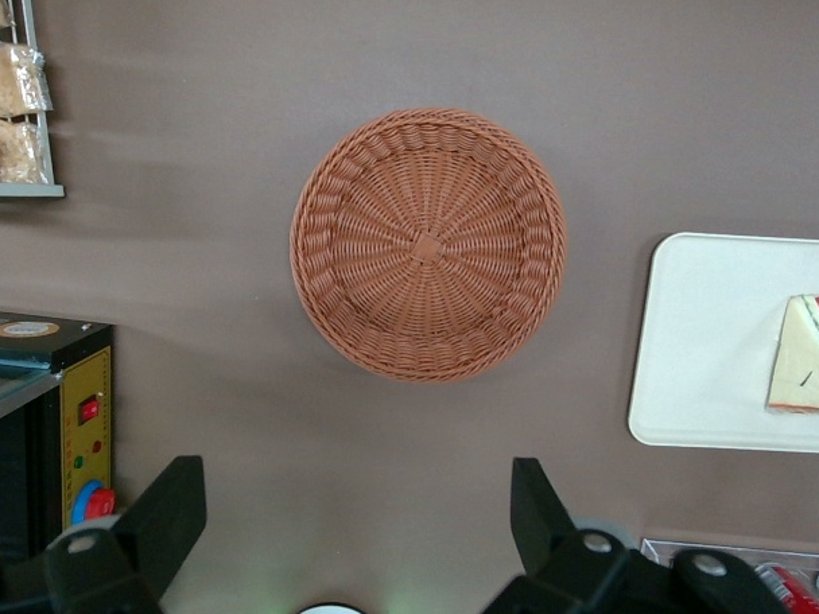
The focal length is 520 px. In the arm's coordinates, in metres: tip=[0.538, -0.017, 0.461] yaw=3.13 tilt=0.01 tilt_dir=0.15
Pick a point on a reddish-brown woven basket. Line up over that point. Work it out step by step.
Reddish-brown woven basket: at (429, 233)
Going straight down, the gripper lands at: (393, 278)
Error right in the picture ≈ 0.040 m
Error up in the picture ≈ 0.051 m
Picture right, in the arm's axes = (cos(yaw), sin(yaw)) = (cos(3.13), sin(3.13)) = (-1.000, 0.012)
Picture up, in the arm's axes = (-sin(yaw), cos(yaw)) = (-0.012, -1.000)
Move = error right · picture right + error up · picture up = 0.040 · (-1.000, 0.012) + 0.051 · (-0.012, -1.000) = (-0.041, -0.051) m
New position = tip + move = (0.538, -0.017) + (-0.041, -0.051) = (0.497, -0.068) m
Distance to move = √((-0.041)² + (-0.051)²) = 0.065 m
Lined up before the move (within 0.02 m)? 0.065 ≥ 0.02, so no
